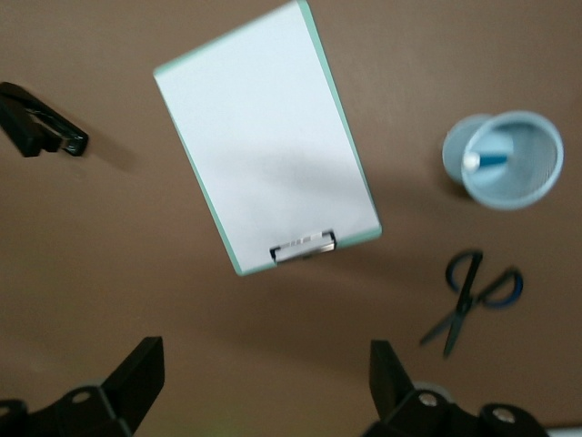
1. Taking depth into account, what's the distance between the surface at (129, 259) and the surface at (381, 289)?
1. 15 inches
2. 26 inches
1. 15 inches
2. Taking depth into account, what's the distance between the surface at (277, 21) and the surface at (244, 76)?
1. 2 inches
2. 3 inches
2. 3 inches
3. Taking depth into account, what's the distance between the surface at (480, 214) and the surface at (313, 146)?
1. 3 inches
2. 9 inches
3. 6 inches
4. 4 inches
2. 9 inches
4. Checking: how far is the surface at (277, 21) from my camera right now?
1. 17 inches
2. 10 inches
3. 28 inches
1. 17 inches
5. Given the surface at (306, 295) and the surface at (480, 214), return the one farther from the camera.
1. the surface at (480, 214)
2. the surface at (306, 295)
2. the surface at (306, 295)
